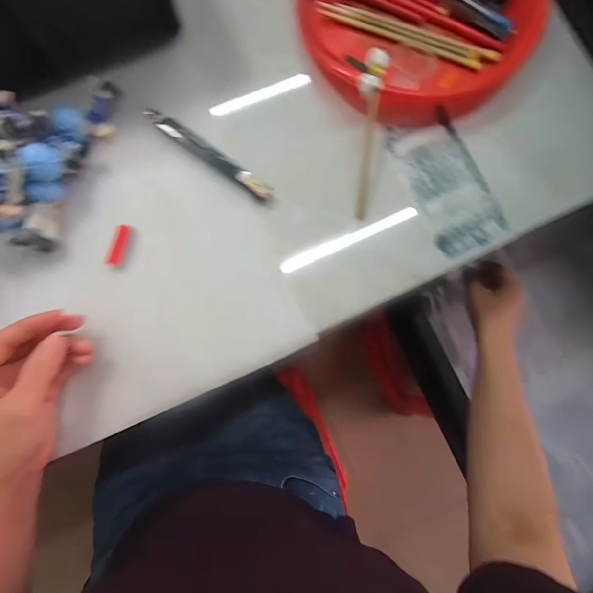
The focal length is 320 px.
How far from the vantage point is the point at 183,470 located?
0.398 metres

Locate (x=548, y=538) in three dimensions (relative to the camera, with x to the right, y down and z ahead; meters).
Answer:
(0.229, 0.220, 0.292)

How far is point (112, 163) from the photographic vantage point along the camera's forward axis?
301 millimetres

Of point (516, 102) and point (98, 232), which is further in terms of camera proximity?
point (516, 102)

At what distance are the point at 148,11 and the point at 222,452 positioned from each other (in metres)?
0.485

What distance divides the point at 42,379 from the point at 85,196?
0.532 ft

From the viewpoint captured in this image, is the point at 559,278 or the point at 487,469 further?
the point at 559,278

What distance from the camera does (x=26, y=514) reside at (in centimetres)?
23.7

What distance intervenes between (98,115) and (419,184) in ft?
1.016

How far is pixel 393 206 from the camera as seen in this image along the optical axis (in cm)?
32.1

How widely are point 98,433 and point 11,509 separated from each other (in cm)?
6.5

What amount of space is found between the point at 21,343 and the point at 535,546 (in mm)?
465

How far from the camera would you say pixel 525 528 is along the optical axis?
1.006 feet

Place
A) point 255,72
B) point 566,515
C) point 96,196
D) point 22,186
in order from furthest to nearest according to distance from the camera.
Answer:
1. point 566,515
2. point 255,72
3. point 96,196
4. point 22,186

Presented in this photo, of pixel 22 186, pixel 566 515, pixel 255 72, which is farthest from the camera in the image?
pixel 566 515

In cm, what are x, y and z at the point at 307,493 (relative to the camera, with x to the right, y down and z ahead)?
(1.5, 24.9, 40.7)

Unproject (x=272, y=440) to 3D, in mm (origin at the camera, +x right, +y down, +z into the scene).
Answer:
(-33, 198, 443)

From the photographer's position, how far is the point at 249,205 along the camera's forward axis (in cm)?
30.7

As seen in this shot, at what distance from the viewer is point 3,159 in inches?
9.71

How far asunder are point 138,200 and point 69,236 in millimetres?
66

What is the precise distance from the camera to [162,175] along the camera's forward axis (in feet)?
0.996

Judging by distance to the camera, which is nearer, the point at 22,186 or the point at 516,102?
the point at 22,186

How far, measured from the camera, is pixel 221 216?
12.06 inches
